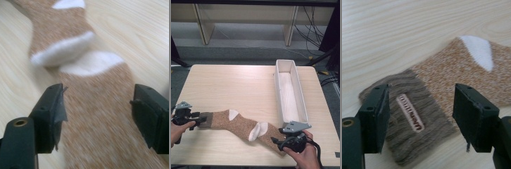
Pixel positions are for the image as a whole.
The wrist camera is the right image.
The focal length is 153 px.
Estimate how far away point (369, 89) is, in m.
0.16
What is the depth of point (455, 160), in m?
0.15
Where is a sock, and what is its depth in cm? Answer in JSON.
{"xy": [486, 79], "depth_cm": 18.6}
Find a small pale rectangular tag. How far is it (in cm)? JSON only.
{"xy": [409, 112], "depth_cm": 15.0}
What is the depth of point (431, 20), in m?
0.23
